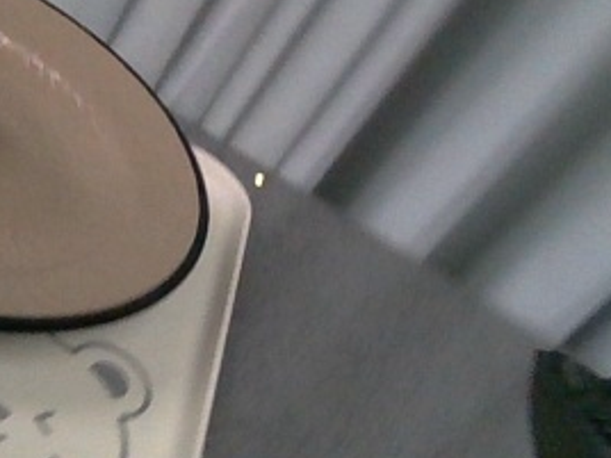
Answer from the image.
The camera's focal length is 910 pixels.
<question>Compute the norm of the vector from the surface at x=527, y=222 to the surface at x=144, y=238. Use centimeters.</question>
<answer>Just about 30.4 centimeters.</answer>
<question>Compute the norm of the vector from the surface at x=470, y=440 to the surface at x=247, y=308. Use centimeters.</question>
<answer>Just about 12.8 centimeters.</answer>
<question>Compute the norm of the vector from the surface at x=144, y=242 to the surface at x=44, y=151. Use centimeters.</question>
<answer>Just about 7.0 centimeters.</answer>
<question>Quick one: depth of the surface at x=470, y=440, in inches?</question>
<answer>Roughly 18.3 inches from the viewpoint.</answer>
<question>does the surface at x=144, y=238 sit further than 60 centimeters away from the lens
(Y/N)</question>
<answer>N.</answer>
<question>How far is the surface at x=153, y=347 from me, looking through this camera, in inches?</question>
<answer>Close to 14.6 inches.</answer>
